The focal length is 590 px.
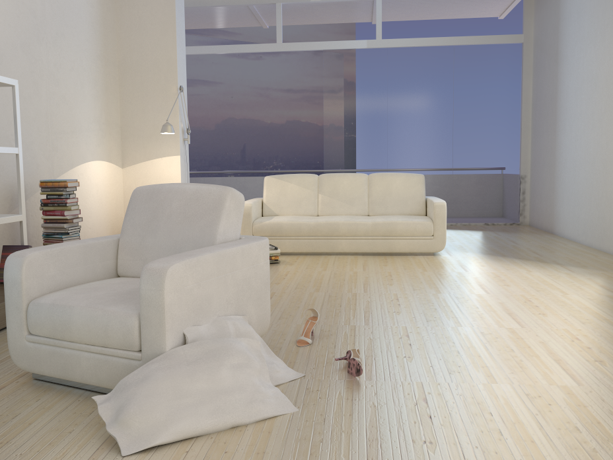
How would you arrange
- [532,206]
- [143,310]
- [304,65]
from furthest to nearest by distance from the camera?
1. [304,65]
2. [532,206]
3. [143,310]

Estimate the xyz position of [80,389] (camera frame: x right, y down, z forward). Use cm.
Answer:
(-97, 68, 250)

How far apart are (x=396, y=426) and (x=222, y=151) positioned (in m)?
12.5

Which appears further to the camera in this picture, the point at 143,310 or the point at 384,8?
the point at 384,8

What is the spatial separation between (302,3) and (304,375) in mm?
7776

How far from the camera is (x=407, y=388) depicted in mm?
2484

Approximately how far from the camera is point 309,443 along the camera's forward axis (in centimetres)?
200

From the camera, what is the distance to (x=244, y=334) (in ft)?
8.57

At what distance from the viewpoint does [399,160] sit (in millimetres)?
9143

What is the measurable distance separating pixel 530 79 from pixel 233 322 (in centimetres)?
770

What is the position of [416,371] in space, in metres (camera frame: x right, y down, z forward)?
(0.50, 0.64, 2.68)

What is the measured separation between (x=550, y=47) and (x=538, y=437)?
23.5 ft

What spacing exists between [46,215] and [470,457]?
4040mm

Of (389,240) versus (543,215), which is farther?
(543,215)

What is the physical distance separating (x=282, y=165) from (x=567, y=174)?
28.7 feet

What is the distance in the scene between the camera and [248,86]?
14356 mm

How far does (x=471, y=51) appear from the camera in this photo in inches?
349

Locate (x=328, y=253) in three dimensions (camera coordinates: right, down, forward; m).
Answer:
(0.23, 0.25, 6.22)

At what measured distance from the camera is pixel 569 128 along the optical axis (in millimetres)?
7236

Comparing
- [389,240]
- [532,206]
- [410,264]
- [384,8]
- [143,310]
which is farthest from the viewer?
[384,8]

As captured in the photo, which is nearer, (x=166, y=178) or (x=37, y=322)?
(x=37, y=322)

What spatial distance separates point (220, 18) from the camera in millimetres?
9976

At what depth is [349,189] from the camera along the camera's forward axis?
22.0 feet
